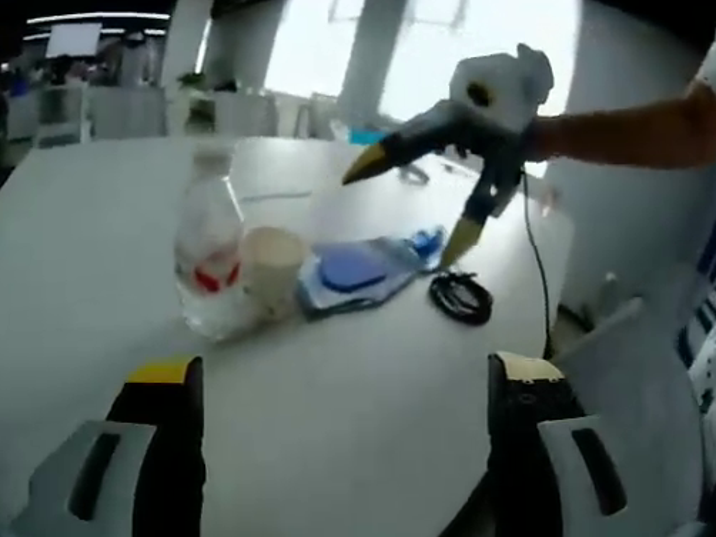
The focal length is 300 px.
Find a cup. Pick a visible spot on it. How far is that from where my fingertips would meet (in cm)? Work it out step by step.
Where the fingertips would meet: pixel (330, 347), depth ≈ 12.4 cm
Cup: pixel (274, 252), depth ≈ 28.9 cm
Ahead = object depth - fingertip depth = 28.9 - 12.4 = 16.5 cm
Right of the fingertips ≈ -5.7 cm
Down from the fingertips ≈ -2.9 cm
Straight-line distance = √(ahead² + right² + down²) = √(16.5² + (-5.7)² + (-2.9)²) = 17.7 cm
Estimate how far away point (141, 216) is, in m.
0.432
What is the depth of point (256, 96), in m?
1.679
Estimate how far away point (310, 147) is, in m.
1.192
